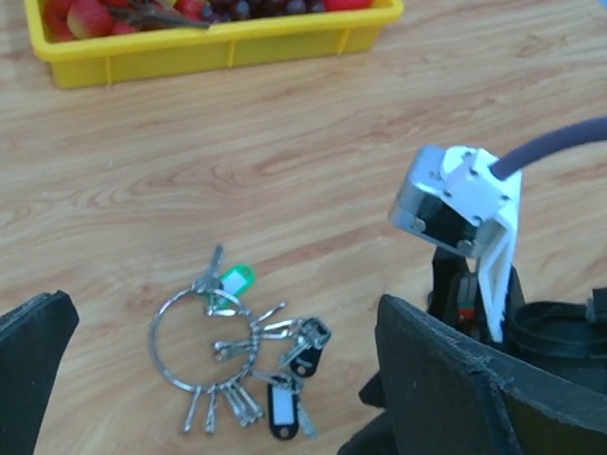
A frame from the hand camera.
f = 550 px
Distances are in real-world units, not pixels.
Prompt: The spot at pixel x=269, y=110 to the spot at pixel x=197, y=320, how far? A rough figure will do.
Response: Looks like 236 millimetres.

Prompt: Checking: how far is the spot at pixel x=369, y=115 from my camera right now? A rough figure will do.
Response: Roughly 584 millimetres.

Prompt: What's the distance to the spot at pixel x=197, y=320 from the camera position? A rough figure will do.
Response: It's about 427 millimetres away.

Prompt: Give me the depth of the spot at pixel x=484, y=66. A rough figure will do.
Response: The spot at pixel x=484, y=66 sits about 665 millimetres away.

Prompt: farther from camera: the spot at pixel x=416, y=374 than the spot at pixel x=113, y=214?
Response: nope

